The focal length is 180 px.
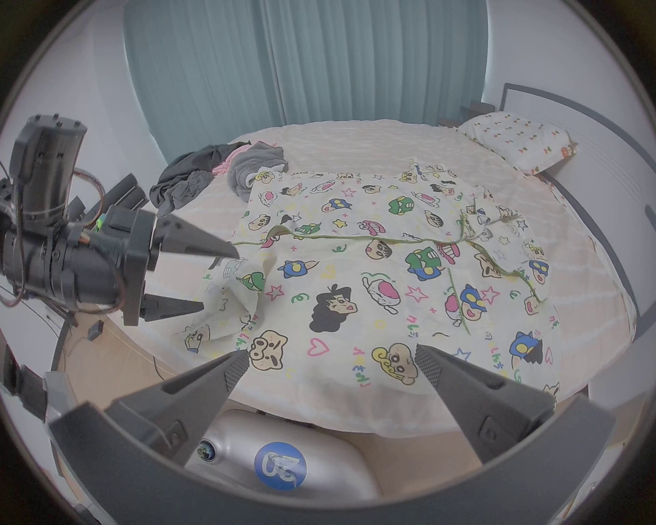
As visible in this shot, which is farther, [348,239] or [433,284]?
[348,239]

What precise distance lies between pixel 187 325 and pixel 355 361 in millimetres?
233

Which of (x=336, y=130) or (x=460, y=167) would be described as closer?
(x=460, y=167)

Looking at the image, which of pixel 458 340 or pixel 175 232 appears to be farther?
pixel 458 340

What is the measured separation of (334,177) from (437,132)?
0.915 metres

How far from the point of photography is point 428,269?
22.1cm

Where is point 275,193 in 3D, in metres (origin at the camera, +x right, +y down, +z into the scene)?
(-0.117, -0.156, 0.373)

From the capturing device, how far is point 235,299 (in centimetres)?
20.4

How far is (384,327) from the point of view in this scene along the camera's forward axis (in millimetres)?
182

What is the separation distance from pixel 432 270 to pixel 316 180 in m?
0.305

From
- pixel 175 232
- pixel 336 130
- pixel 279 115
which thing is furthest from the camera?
pixel 279 115

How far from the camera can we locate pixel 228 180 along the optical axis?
0.402 m

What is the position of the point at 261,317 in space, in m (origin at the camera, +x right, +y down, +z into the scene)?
(-0.082, 0.067, 0.205)

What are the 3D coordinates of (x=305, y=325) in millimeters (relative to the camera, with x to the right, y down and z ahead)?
(-26, 71, 193)

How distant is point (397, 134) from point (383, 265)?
0.837m

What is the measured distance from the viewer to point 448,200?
309 millimetres

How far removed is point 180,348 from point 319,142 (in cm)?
80.2

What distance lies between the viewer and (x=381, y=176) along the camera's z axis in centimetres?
38.9

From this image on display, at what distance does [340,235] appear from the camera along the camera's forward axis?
0.267 m

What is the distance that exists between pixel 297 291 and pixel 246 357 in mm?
139

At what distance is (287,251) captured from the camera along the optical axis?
26.6 centimetres

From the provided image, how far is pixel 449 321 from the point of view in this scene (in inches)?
6.89

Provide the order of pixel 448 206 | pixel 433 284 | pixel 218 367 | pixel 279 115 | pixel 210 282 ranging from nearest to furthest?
pixel 218 367, pixel 433 284, pixel 210 282, pixel 448 206, pixel 279 115
